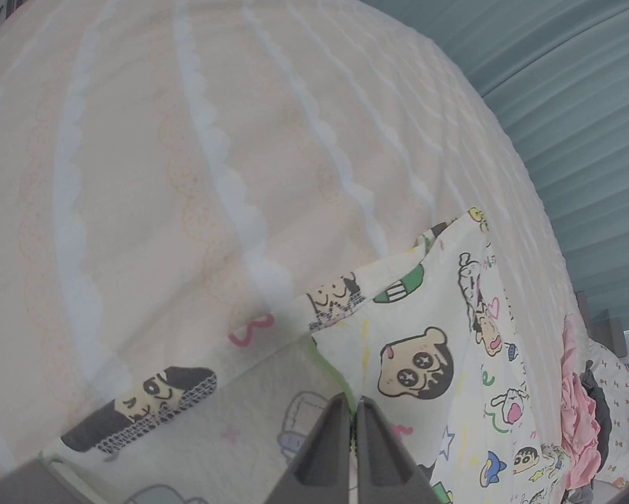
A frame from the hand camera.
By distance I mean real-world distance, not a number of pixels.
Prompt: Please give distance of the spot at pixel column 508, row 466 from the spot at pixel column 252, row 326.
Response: Approx. 10.1 in.

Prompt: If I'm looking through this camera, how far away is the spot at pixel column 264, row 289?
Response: Approx. 4.0 in.

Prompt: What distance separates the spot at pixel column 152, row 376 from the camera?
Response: Approx. 2.7 in.

